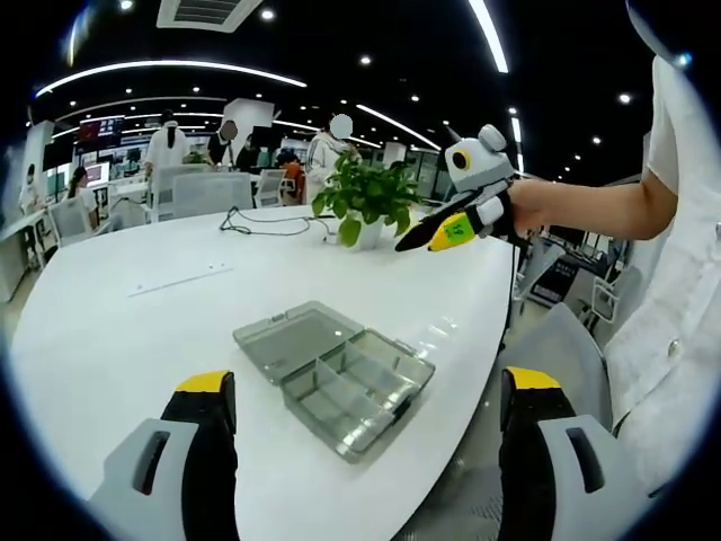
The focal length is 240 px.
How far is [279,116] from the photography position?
467.6 cm

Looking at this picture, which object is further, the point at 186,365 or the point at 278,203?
the point at 278,203

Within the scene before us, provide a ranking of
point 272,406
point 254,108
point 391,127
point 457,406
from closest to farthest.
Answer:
point 272,406, point 457,406, point 254,108, point 391,127

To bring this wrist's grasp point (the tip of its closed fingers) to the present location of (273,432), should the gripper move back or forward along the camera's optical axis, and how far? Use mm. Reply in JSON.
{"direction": "forward", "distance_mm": 84}

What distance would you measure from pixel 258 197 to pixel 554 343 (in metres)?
3.006

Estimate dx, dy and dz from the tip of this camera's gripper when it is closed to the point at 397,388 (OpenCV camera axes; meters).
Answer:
(0.039, 0.103, 0.177)

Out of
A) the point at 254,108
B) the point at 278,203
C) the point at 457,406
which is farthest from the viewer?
the point at 254,108

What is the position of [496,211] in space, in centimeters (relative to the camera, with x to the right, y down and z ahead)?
(13.7, -6.1, 21.8)

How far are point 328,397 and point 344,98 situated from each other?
5542 millimetres

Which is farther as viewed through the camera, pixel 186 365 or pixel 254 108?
pixel 254 108

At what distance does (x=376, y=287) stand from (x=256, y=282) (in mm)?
276

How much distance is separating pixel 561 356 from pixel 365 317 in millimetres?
345

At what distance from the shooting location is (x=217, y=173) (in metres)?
0.960

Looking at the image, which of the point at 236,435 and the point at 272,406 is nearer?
the point at 236,435

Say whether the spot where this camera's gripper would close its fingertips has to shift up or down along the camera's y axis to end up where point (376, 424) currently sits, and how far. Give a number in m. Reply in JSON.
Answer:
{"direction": "down", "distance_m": 0.122}

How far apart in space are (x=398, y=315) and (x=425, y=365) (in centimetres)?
18.7

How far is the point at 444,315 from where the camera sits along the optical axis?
0.492m

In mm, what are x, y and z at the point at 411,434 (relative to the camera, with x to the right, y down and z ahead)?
(54, 194, 227)

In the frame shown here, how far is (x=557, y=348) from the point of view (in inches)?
9.49

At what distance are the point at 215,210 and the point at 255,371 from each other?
102.1cm

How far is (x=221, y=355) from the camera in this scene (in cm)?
27.8

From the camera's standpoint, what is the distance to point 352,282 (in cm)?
56.3

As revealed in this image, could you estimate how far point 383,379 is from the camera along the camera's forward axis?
30.5 cm

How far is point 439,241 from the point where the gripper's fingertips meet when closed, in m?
0.152

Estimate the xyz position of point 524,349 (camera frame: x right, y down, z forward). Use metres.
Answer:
(0.266, 0.135, 0.318)

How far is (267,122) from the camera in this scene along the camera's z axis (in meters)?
4.414

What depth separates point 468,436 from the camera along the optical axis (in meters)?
0.234
